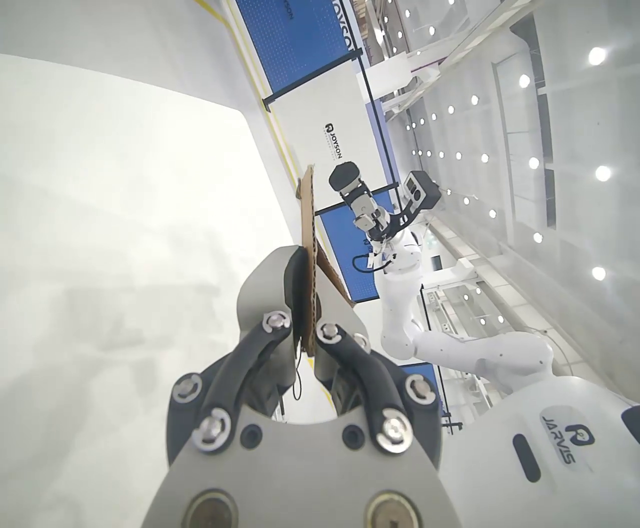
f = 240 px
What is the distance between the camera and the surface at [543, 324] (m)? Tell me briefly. From the lens, the surface at [543, 324] is about 4.043 m away.
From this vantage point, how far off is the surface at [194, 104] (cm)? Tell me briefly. From the lens, the surface at [194, 104] is about 45.1 cm away.
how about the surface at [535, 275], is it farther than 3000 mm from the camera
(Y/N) Y
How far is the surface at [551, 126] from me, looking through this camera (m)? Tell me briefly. The camera is separated from the surface at [551, 126] by 3.291 m.
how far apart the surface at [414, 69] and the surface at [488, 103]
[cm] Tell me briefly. The surface at [488, 103] lies at a distance from the surface at [414, 69] of about 158.8 cm.
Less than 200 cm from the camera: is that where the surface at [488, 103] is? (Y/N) N
